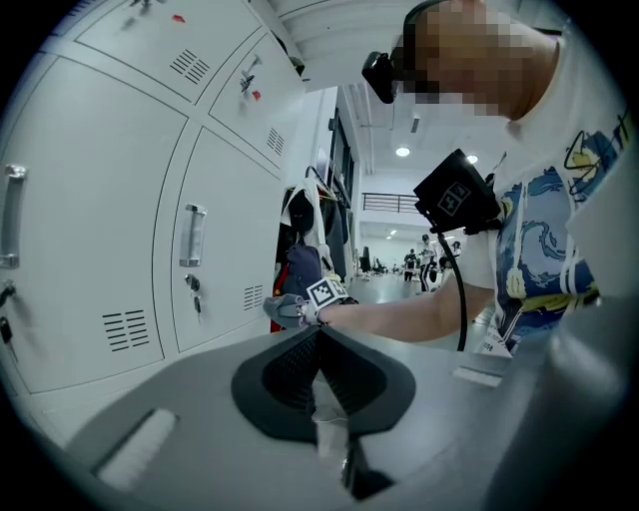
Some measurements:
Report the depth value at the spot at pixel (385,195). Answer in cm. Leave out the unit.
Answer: 536.5
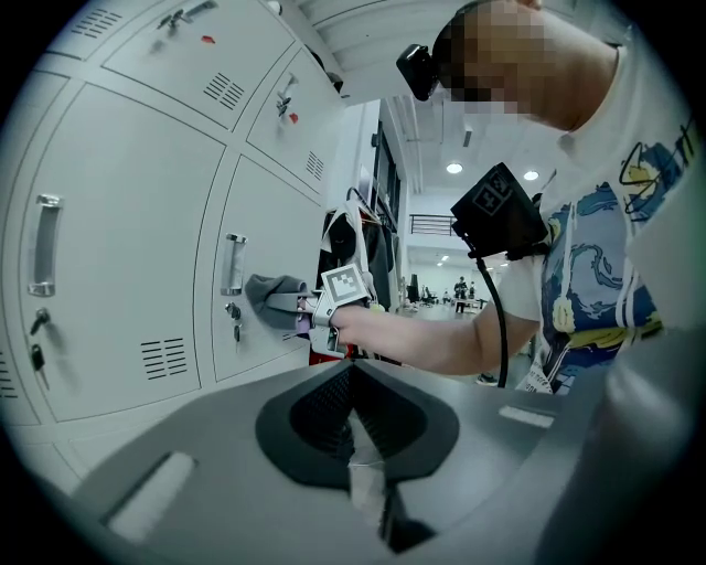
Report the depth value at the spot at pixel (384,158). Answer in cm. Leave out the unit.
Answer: 367.3
